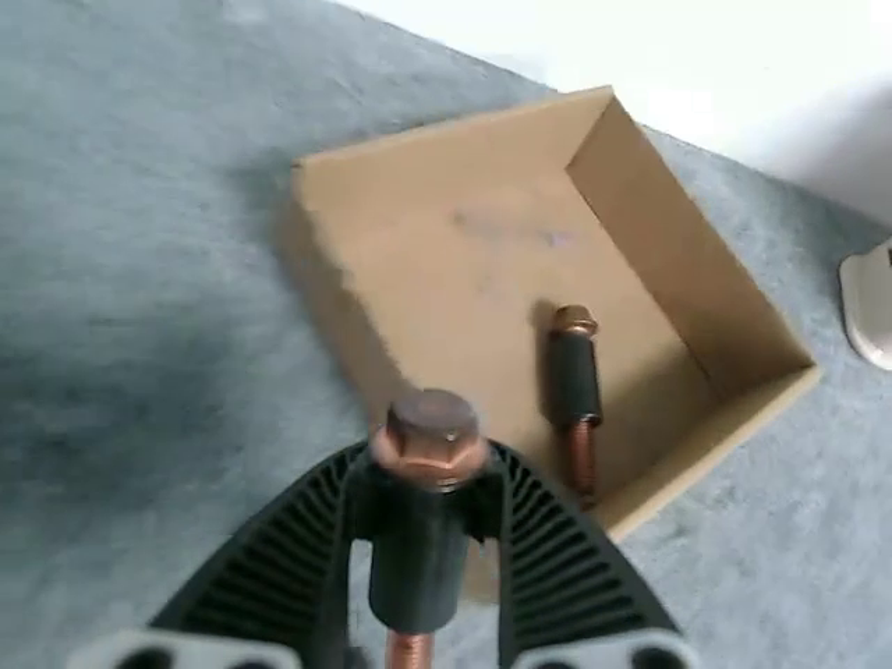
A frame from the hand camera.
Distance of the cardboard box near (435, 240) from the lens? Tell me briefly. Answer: It's about 26.8 cm away.
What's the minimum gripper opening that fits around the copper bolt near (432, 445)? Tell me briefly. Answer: Probably around 1.9 cm.
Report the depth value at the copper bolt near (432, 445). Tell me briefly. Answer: That's 10.8 cm.
